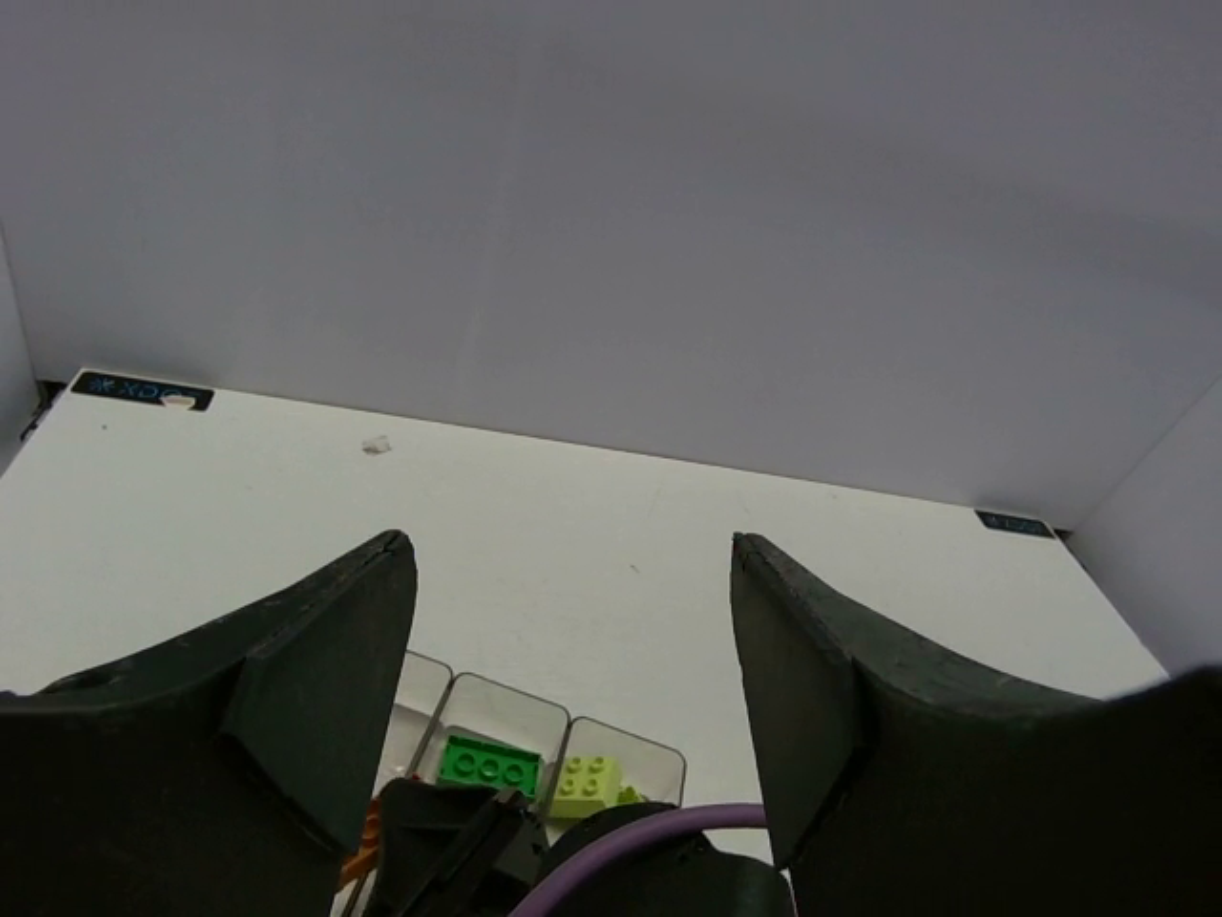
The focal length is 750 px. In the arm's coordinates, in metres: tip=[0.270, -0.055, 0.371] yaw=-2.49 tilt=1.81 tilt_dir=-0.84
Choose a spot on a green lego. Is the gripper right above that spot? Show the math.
Green lego: at (472, 763)
Going straight down, the gripper lands: below the picture
Gap right in the picture ≈ 0.026 m
Gap up in the picture ≈ 0.165 m
Picture right, in the arm's axes = (cos(yaw), sin(yaw)) = (cos(-2.49), sin(-2.49)) = (-0.795, -0.606)
Picture up, in the arm's axes = (-sin(yaw), cos(yaw)) = (0.606, -0.795)
Move = gap right · picture right + gap up · picture up = 0.026 · (-0.795, -0.606) + 0.165 · (0.606, -0.795) = (0.079, -0.147) m
Goal = tip + move = (0.270, -0.055) + (0.079, -0.147) = (0.349, -0.202) m
Distance to move = √(0.079² + (-0.147)²) = 0.167 m
Lined up (within 0.02 m)? 0.167 ≥ 0.02, so no
